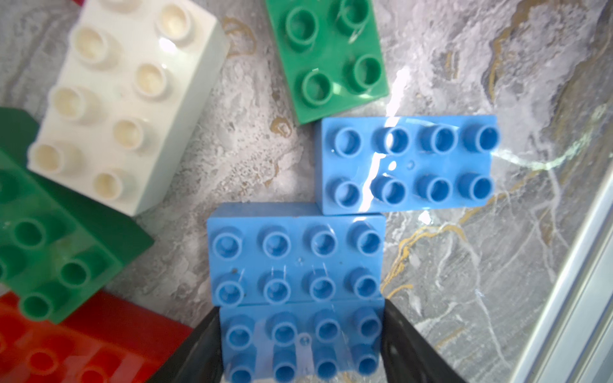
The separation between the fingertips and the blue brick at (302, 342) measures 0.6in.
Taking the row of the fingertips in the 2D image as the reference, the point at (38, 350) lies below it.
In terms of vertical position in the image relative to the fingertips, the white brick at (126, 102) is further up.
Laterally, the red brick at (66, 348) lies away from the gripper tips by 3.3in to the left.
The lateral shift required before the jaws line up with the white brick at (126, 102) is 2.1in to the left.
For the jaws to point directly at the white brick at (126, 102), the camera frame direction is up.
